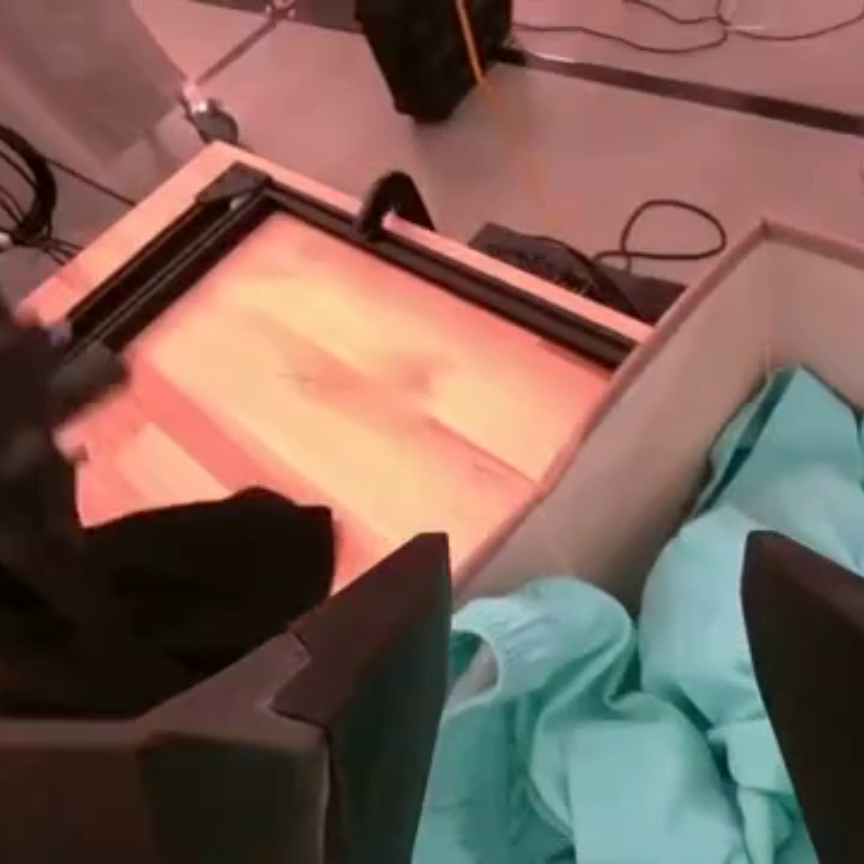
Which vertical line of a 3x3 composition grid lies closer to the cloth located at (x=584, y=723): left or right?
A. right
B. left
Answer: A
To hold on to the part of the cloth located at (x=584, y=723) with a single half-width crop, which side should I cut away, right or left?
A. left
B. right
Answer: A
